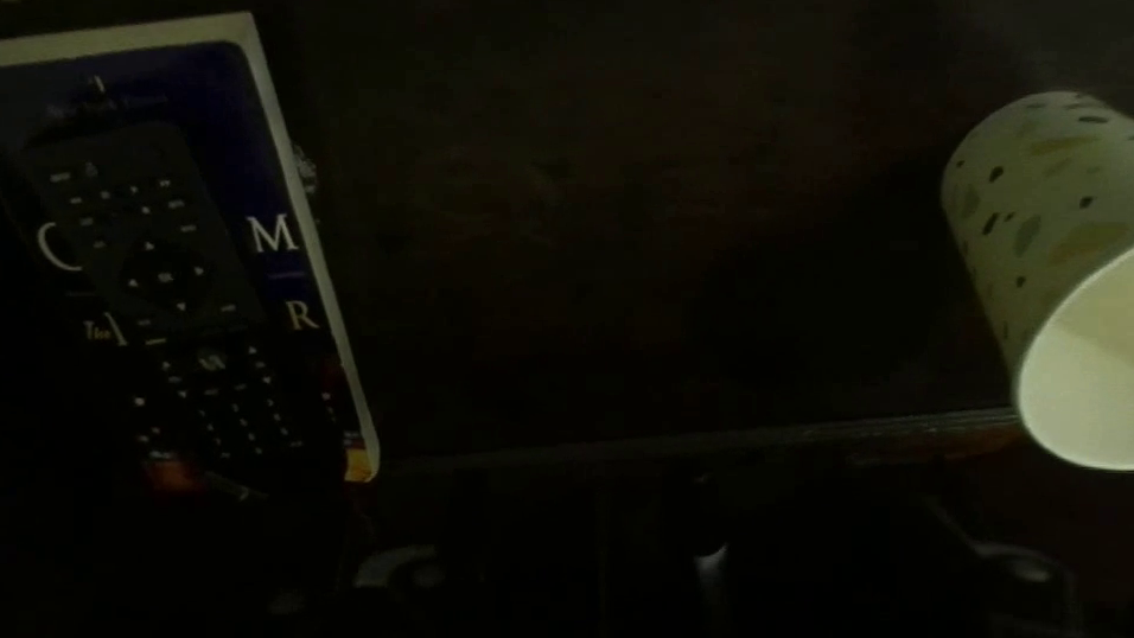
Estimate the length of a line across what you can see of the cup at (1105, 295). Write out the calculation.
Real span: about 11.6 cm
Edges: (1105, 104), (1105, 467)
Span in pixels = 467 - 104 = 363 px
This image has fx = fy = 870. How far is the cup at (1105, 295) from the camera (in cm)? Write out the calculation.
Distance = focal length * real span / span in pixels = 870 * 11.6 / 363 = 27.8 cm
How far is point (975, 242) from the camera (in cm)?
28.3
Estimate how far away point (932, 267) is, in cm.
34.3
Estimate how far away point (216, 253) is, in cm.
28.9
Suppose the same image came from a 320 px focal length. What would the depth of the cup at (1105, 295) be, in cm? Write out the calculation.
Distance = focal length * real span / span in pixels = 320 * 11.6 / 363 = 10.2 cm
